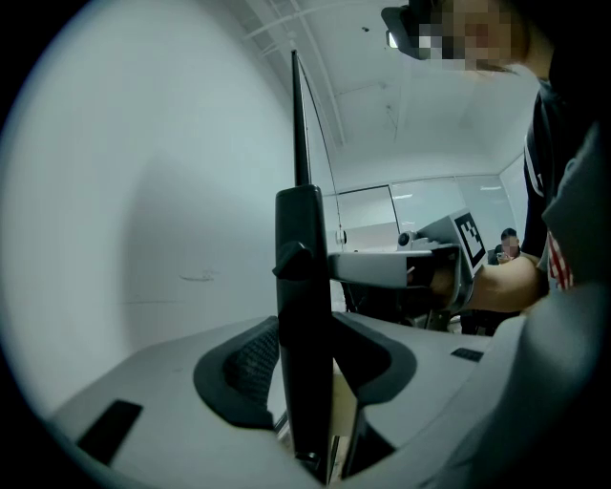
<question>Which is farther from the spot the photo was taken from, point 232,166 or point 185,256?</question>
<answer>point 232,166</answer>
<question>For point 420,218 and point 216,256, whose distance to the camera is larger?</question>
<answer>point 420,218</answer>
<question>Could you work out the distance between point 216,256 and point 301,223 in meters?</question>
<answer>around 0.440 m</answer>
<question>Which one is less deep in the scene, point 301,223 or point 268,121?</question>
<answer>point 301,223</answer>
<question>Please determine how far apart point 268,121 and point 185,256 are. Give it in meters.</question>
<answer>around 1.055 m</answer>
